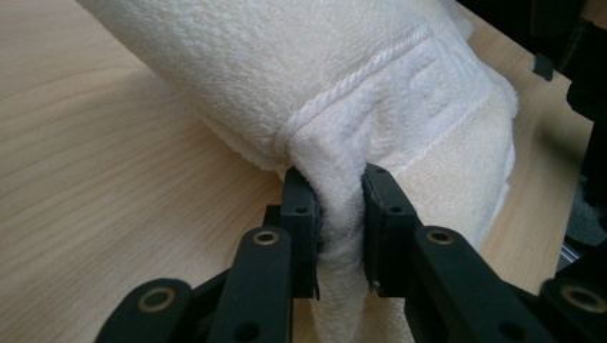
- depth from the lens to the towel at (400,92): 127 mm.
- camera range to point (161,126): 159 mm.
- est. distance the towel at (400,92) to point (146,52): 93 mm.
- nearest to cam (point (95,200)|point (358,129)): Point (358,129).
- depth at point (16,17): 170 mm.
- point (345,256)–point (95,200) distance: 109 mm.
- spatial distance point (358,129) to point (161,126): 107 mm.
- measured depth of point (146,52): 90 mm.
